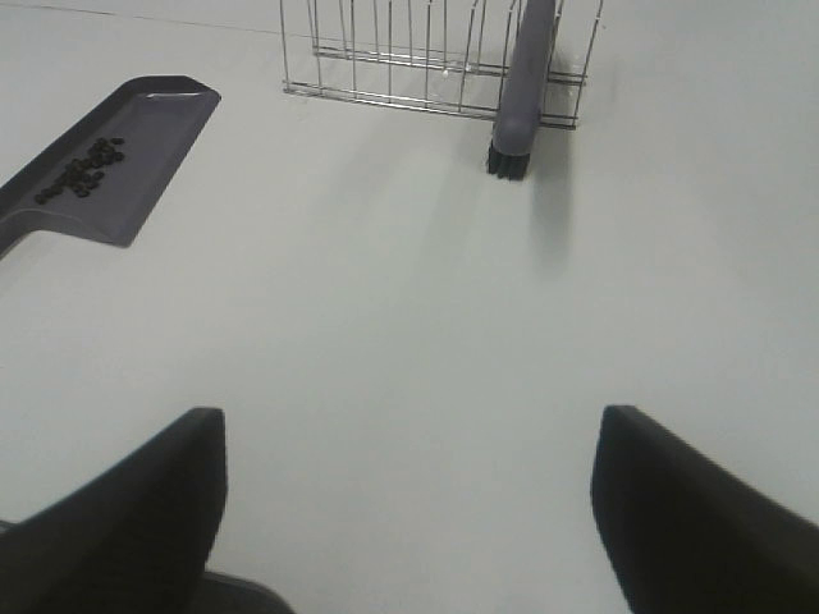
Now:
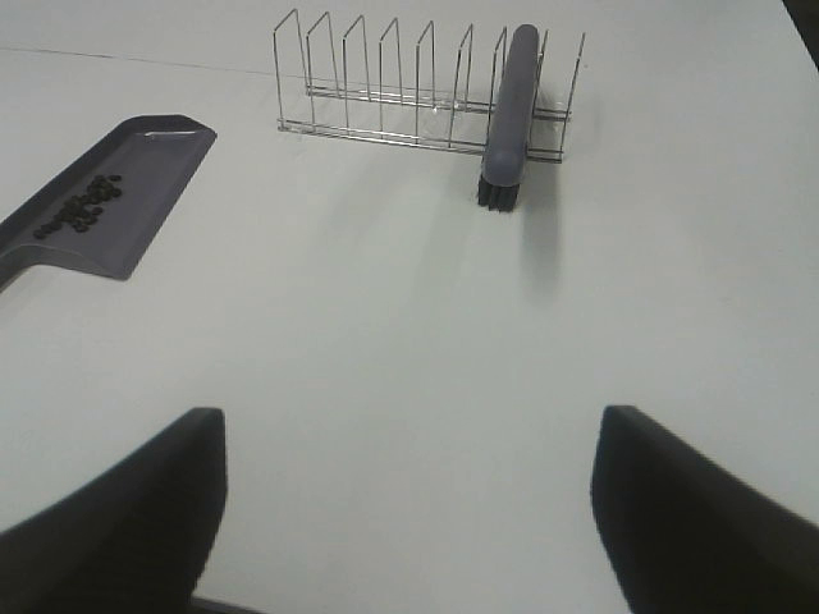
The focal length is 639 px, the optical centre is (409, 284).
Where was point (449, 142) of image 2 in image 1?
[460, 107]
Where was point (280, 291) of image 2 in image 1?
[283, 261]
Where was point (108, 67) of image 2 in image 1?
[110, 24]
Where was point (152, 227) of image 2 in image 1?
[154, 193]
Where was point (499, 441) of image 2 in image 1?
[503, 419]
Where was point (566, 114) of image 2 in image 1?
[581, 78]
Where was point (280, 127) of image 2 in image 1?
[286, 89]
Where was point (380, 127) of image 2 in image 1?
[389, 90]
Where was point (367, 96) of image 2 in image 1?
[376, 57]
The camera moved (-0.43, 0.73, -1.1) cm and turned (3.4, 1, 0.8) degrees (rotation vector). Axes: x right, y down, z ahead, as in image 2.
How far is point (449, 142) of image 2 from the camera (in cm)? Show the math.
In image 1: (460, 107)
Lens distortion: small
With the camera's turn undone = (460, 107) rotated by (-3.4, -1, -0.8) degrees = (446, 147)
Parallax in y = 147 - 142 = 5 px, too small to triangulate
Depth by eye: about 66.1 cm
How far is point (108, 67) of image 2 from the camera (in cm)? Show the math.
In image 1: (110, 24)
Lens distortion: small
With the camera's turn undone = (110, 24) rotated by (-3.4, -1, -0.8) degrees = (100, 69)
Parallax in x = 100 - 108 = -8 px, too small to triangulate
Depth by eye: about 76.4 cm
